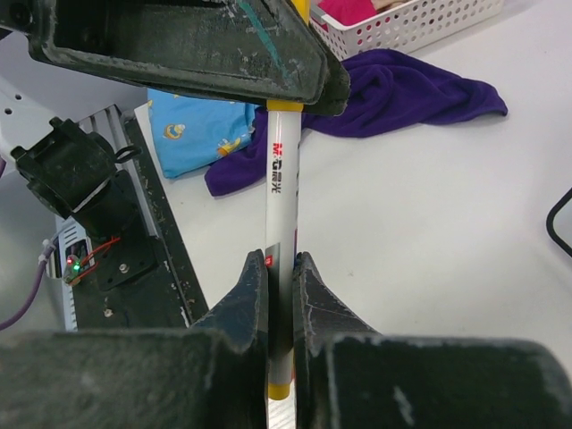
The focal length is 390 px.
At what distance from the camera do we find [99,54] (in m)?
0.118

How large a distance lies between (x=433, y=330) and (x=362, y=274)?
0.271 ft

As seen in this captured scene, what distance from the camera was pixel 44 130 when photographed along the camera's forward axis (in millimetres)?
391

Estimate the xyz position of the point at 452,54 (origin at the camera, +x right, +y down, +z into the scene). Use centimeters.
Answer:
(24.8, -23.9, 57.1)

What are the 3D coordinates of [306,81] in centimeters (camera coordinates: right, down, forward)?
(0.5, -3.5, 10.1)

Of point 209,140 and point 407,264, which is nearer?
point 407,264

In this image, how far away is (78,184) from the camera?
405 millimetres

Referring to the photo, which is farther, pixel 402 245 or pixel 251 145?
pixel 251 145

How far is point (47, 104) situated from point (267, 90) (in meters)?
0.708

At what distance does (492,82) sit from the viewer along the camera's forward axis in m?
0.512

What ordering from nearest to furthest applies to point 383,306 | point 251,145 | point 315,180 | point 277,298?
1. point 277,298
2. point 383,306
3. point 315,180
4. point 251,145

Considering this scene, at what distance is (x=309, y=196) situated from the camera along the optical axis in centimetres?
46.3

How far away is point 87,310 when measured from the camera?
42.7 centimetres

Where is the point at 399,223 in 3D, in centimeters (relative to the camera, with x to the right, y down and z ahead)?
(12.1, 1.0, 40.9)

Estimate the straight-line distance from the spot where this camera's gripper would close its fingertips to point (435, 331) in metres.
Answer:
0.240

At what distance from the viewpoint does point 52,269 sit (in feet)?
1.599

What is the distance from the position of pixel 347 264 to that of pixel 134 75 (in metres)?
0.313

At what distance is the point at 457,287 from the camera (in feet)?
1.154

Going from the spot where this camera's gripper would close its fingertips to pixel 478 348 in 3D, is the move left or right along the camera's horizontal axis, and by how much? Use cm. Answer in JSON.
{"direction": "right", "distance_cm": 1.8}

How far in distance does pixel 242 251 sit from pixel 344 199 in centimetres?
13.1

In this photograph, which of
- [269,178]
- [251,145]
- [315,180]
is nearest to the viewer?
[269,178]

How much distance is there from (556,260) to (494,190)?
9.3 centimetres

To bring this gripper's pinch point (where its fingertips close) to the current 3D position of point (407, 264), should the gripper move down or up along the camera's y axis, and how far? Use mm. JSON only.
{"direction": "down", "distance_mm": 31}

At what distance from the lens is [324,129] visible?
1.712 feet

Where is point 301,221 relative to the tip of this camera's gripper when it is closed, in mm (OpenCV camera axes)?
(19, -10, 293)

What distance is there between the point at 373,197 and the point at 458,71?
0.253 metres
